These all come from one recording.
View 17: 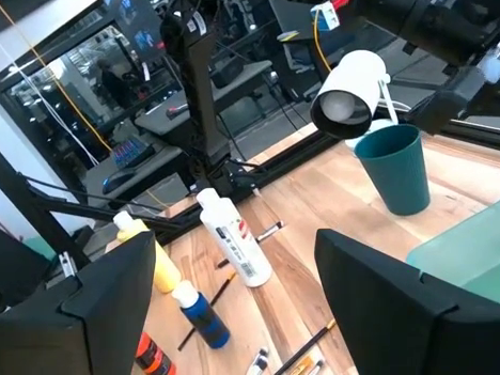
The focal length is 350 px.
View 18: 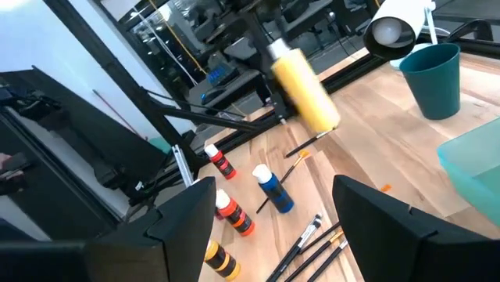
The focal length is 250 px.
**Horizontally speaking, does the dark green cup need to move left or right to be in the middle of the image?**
left

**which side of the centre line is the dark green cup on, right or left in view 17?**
right

